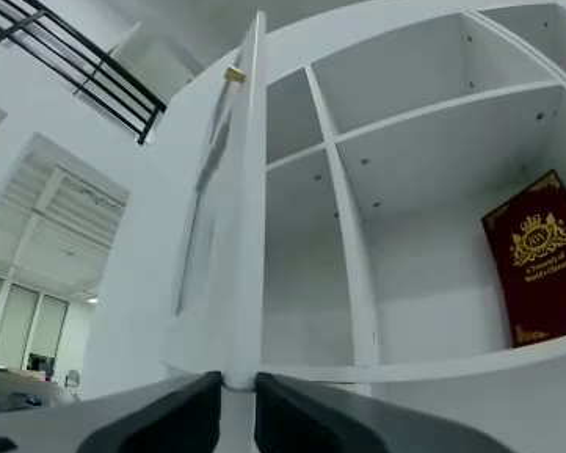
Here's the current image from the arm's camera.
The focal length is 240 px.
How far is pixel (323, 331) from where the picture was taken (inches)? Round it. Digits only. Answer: 18
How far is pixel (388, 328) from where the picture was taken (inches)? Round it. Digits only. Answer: 16
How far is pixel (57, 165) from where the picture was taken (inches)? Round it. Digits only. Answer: 47
